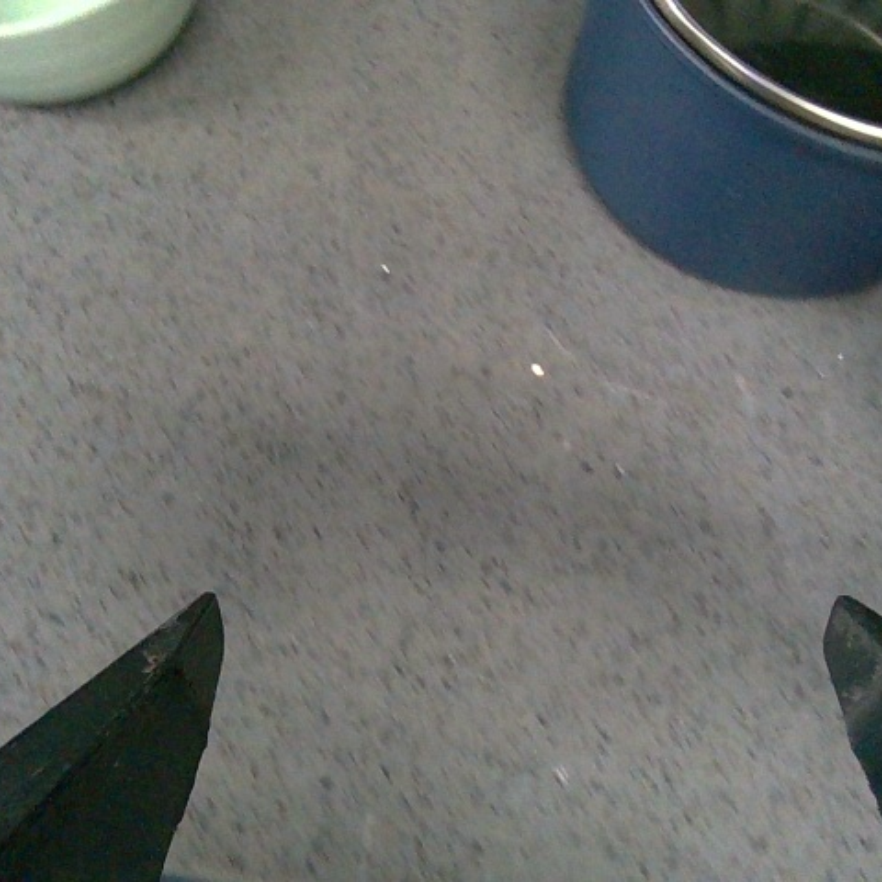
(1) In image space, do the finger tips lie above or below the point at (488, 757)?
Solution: Above
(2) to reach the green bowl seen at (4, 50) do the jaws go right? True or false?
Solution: False
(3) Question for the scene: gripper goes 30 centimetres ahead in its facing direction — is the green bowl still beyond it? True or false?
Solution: False
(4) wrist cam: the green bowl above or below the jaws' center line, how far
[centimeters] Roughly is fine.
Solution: Up 6 centimetres
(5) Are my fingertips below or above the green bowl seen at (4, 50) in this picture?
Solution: Below
